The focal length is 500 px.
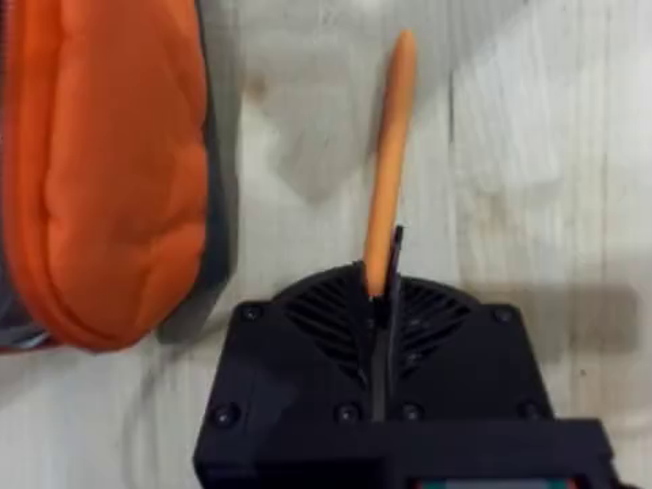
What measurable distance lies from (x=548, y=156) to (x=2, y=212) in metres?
0.191

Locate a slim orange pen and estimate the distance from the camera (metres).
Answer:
[389,162], 0.203 metres

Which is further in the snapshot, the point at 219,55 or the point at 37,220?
the point at 219,55

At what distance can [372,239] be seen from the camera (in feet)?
0.691

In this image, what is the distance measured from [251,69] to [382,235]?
0.091 meters

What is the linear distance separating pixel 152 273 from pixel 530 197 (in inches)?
5.93

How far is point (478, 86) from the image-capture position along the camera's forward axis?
0.207 meters

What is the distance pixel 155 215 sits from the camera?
189 millimetres

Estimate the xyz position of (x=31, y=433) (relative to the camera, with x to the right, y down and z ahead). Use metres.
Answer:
(-0.125, 0.081, 0.226)

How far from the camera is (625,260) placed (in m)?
0.201

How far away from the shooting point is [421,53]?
21.0 cm

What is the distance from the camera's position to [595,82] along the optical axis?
202 mm

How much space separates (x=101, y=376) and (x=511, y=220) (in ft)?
0.615

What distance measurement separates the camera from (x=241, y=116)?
0.714 ft

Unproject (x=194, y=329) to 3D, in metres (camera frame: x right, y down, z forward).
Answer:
(-0.055, 0.036, 0.219)

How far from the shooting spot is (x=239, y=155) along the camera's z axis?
0.218m
